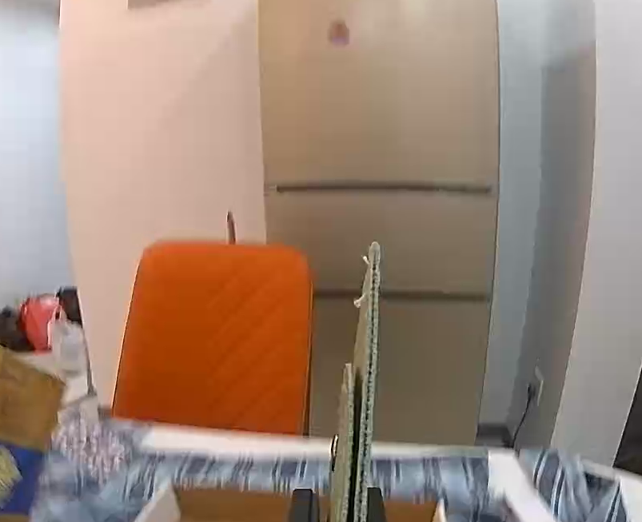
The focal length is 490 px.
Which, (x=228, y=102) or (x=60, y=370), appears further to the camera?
(x=60, y=370)

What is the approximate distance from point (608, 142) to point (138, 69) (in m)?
1.487

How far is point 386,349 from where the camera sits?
114.9 cm

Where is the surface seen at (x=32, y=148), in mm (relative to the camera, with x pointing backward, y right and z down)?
(-2886, -1930, -873)

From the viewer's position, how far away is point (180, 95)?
1.597 metres

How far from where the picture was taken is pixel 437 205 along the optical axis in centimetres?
106.1

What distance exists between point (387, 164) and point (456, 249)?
242mm

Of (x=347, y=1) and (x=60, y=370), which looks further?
(x=60, y=370)

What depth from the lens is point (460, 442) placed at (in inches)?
46.50

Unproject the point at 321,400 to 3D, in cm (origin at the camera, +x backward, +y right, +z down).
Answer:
(-120.3, 0.2, 35.1)

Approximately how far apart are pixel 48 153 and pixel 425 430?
121.95 inches

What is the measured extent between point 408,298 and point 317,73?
1.806 ft

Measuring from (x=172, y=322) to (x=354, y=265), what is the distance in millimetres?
477

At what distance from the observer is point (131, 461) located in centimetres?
47.1

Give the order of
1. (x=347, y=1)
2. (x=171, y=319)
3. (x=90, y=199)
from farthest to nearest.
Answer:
(x=90, y=199) > (x=347, y=1) > (x=171, y=319)

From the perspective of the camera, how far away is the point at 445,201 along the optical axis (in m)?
1.057

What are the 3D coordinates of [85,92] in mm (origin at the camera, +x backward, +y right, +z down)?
(-1634, -870, -680)

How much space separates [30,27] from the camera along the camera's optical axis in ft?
8.841

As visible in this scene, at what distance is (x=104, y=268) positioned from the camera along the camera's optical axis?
1.789m

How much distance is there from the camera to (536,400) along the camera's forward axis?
1391mm

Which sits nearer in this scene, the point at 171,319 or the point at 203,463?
the point at 203,463

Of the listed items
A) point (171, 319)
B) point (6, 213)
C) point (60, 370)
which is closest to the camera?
point (171, 319)

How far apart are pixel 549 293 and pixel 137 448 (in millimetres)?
1248
